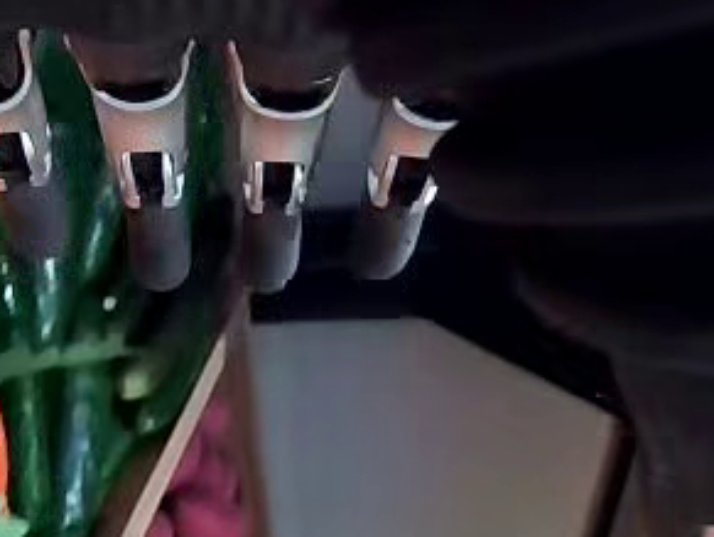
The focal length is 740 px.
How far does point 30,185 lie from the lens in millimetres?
148

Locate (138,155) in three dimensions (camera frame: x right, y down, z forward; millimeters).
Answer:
(-42, -21, 145)

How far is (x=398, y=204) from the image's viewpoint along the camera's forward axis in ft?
0.537

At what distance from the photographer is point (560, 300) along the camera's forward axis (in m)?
0.068

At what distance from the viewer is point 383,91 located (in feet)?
0.224

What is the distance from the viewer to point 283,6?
0.237 feet

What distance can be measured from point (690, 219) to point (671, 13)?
1.5 centimetres

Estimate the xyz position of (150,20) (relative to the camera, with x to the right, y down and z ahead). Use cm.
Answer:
(-2.2, -2.5, 8.1)

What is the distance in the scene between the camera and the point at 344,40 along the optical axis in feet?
0.218

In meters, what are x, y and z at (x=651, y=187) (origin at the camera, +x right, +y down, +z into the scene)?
(0.021, -0.005, 0.056)

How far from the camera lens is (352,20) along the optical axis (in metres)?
0.064

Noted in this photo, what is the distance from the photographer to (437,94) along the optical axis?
0.066m

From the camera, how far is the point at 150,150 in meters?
0.144
